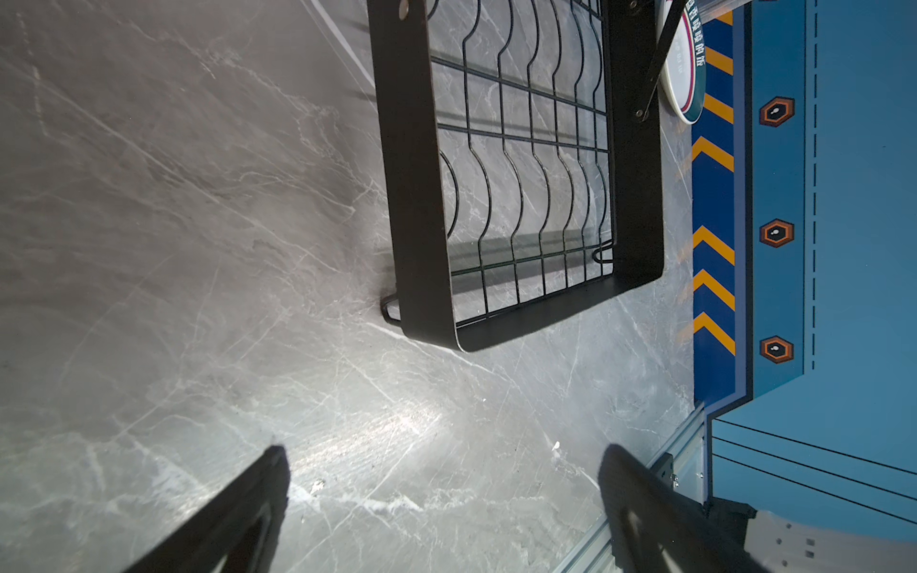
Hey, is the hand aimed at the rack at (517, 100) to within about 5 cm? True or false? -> False
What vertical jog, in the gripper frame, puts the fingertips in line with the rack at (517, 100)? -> Move 9.4 cm up.
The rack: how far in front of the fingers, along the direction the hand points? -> 25.7 cm in the pointing direction.
